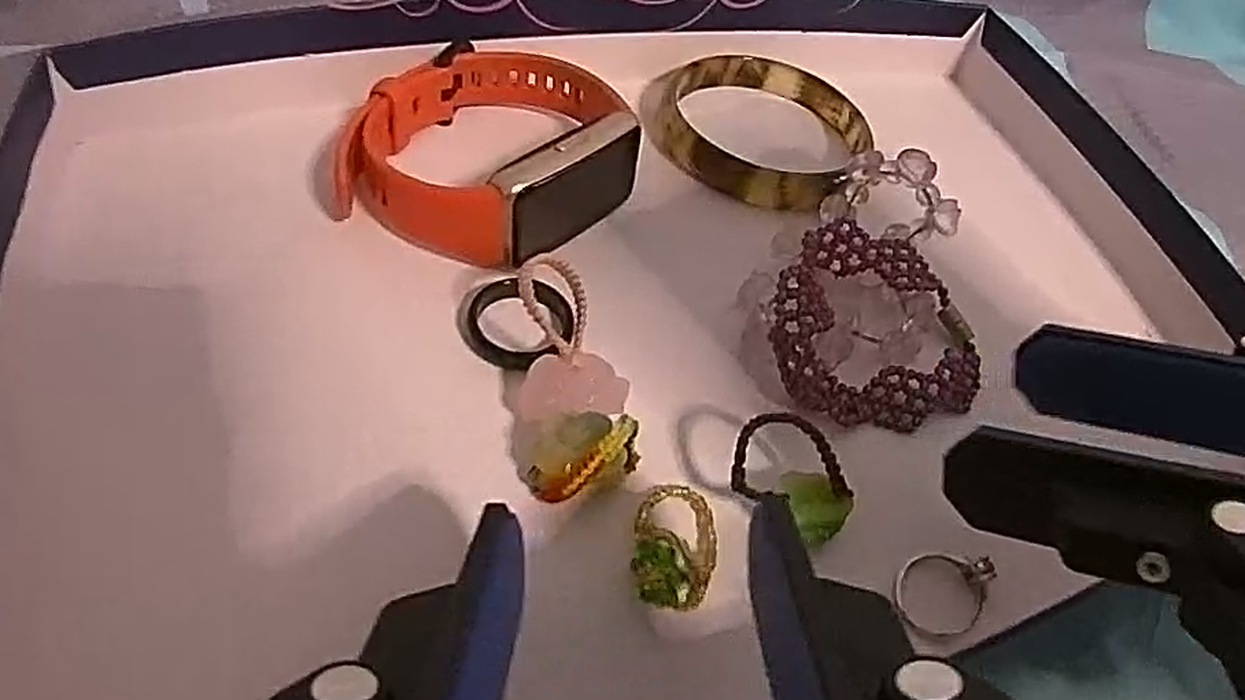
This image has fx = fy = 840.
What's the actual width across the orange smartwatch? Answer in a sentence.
It's about 6.7 cm across.
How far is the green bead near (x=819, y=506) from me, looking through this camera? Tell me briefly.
Roughly 15.0 cm from the viewpoint.
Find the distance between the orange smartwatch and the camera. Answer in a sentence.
Its depth is about 17.5 cm.
